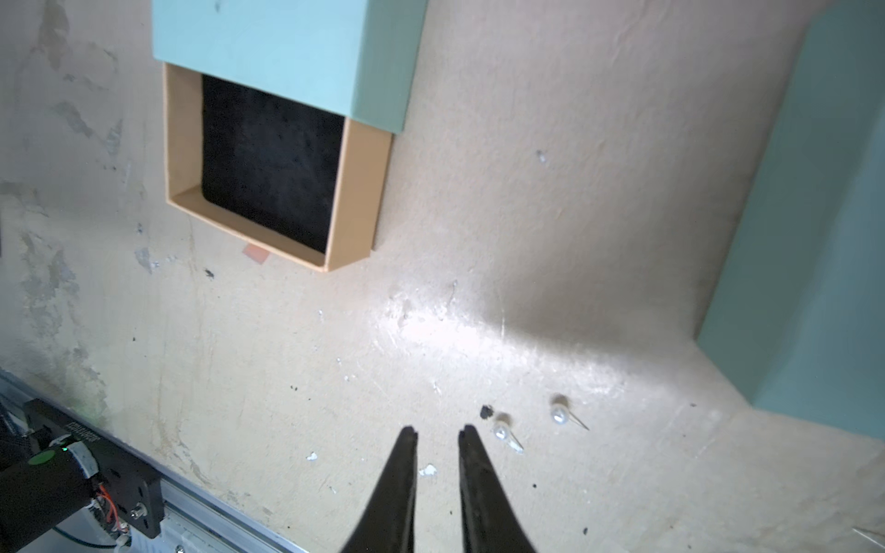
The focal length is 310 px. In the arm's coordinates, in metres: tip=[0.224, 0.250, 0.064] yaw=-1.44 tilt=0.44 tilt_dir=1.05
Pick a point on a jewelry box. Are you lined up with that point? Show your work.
Jewelry box: at (287, 43)
Going straight down, the gripper lands at: (478, 369)
Offset right in the picture ~ -0.056 m
Offset up in the picture ~ 0.116 m
Picture right, in the arm's axes = (cos(yaw), sin(yaw)) = (cos(-1.44), sin(-1.44)) = (0.130, -0.991)
Picture up, in the arm's axes = (-sin(yaw), cos(yaw)) = (0.991, 0.130)
Move = offset right * picture right + offset up * picture up = -0.056 * (0.130, -0.991) + 0.116 * (0.991, 0.130) = (0.108, 0.071) m
Goal = tip + move = (0.224, 0.250) + (0.108, 0.071) = (0.332, 0.321) m
Distance to move = sqrt(0.108**2 + 0.071**2) = 0.129 m
Lined up (within 0.02 m)? 0.129 >= 0.02, so no
